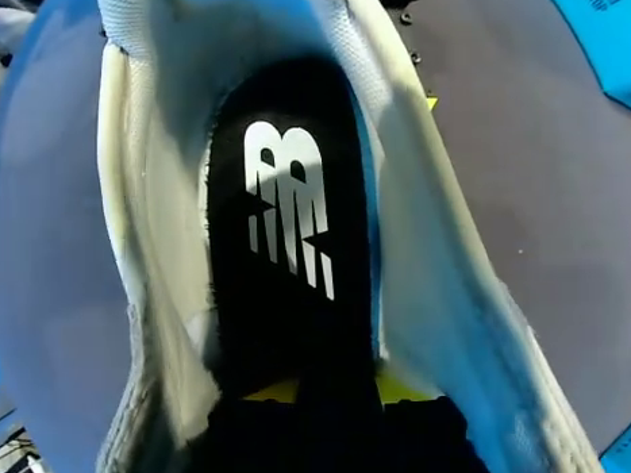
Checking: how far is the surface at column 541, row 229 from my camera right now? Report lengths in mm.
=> 131 mm
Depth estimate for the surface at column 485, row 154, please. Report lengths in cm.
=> 13.2 cm
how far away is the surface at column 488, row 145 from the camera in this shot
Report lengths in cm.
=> 13.2 cm
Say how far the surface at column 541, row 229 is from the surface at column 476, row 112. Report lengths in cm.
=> 7.9 cm
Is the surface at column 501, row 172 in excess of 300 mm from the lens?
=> no
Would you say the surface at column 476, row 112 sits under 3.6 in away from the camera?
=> no
